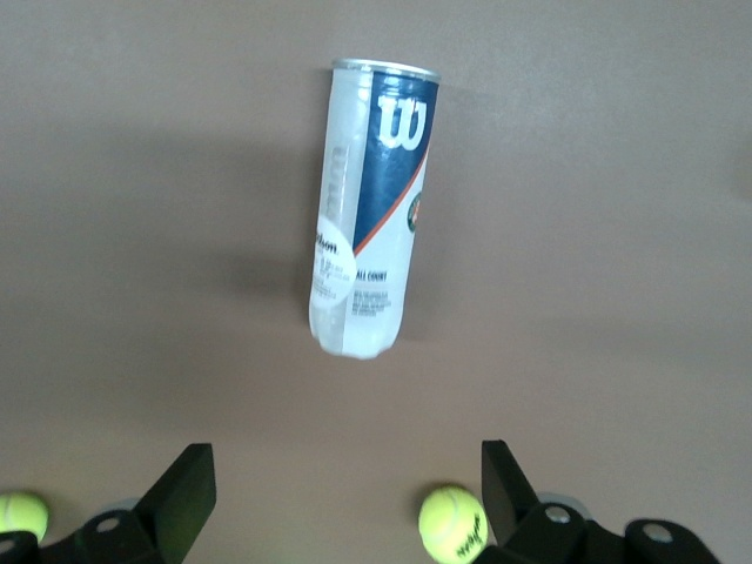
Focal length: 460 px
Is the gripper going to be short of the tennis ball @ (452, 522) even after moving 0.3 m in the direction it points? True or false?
false
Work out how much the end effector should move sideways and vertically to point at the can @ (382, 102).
right: 0.014 m / up: 0.158 m
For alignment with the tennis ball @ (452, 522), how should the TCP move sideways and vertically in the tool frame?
right: 0.084 m / down: 0.197 m
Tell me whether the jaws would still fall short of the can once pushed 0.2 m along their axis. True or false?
false
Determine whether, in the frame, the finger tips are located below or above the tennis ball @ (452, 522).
above
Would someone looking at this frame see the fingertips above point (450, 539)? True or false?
true
